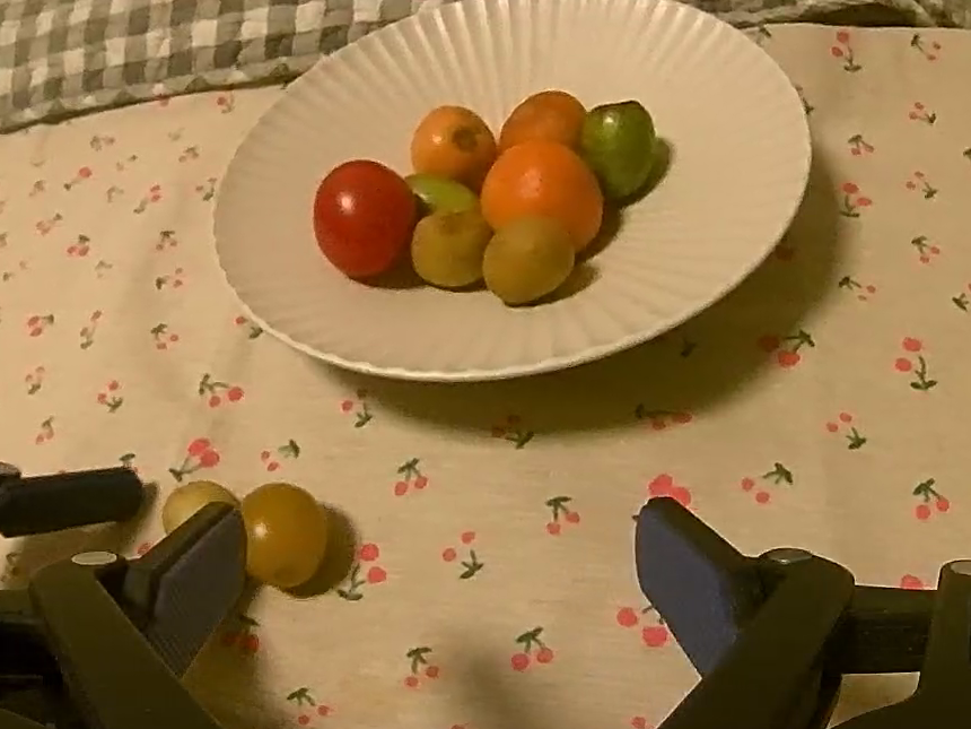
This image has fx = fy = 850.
1. Which way should the gripper drift, right or left, to steer clear of the white plate located at 726,111?
left
2. Turning the picture 90 degrees anticlockwise into portrait, which half would hold the white plate located at 726,111, the top or bottom?
top
